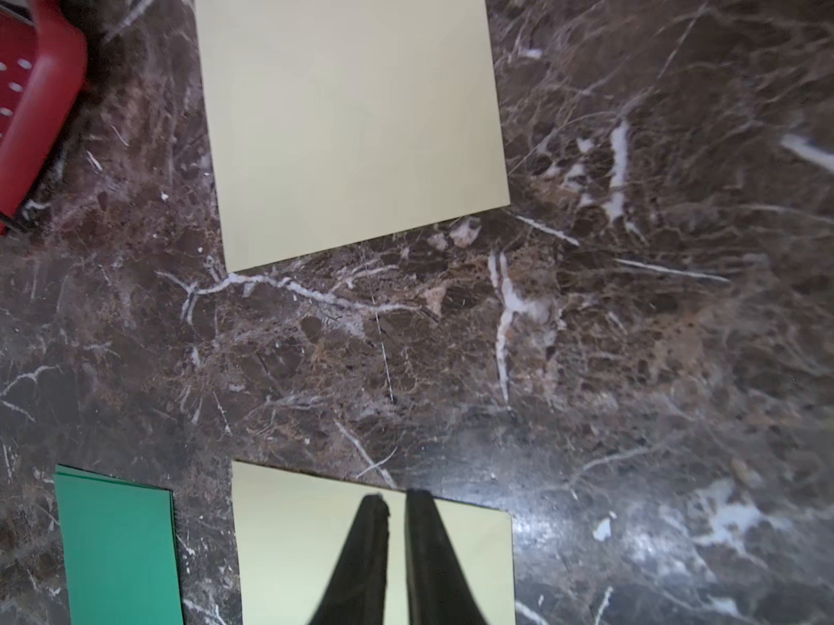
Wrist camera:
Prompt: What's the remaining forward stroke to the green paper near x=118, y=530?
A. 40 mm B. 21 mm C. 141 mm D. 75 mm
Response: C

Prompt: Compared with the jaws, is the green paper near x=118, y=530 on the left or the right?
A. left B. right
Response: A

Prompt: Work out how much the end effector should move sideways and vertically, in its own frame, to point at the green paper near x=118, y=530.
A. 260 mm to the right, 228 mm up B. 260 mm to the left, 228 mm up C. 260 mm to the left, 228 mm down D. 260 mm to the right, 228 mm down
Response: C

